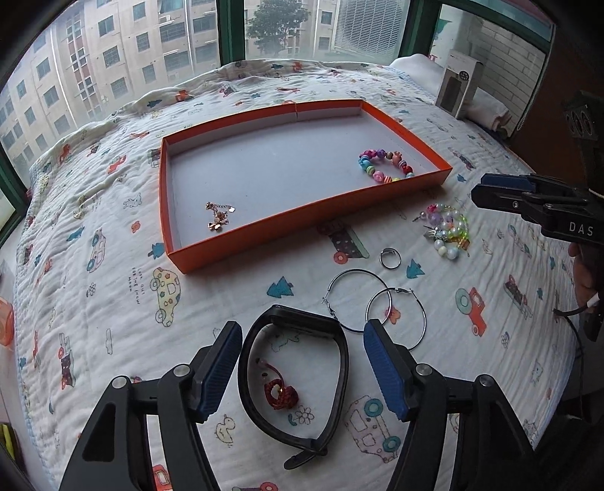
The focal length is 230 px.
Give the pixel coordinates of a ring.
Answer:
(390, 259)

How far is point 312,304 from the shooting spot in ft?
0.53

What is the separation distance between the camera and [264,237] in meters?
0.17

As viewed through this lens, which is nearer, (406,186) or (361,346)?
(361,346)

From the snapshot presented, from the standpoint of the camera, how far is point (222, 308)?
0.508 feet

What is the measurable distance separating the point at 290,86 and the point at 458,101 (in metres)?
0.39

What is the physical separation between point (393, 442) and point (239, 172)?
0.899ft

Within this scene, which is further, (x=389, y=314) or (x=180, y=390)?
(x=389, y=314)

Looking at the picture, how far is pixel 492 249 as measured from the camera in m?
0.20

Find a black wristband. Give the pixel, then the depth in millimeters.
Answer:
(298, 377), 134 millimeters

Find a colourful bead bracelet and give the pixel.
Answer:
(384,166)

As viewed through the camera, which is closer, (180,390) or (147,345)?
(180,390)

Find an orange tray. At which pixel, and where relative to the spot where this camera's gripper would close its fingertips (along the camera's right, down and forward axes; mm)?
[264, 230], offset (-28, -58, 37)

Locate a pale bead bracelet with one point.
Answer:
(447, 228)

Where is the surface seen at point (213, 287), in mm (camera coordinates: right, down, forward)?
(-66, 19, 162)

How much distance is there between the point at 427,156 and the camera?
0.24 meters

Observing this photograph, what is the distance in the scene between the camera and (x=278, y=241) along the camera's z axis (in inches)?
7.28

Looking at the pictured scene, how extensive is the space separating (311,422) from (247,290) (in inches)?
3.99

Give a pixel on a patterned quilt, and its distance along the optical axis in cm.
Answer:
(113, 302), 14.8 cm

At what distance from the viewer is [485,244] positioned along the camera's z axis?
0.20m

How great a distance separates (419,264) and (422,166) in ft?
0.52

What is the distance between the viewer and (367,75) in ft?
1.49

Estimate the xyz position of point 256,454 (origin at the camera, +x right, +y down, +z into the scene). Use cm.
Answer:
(-2.9, 11.9, 10.6)
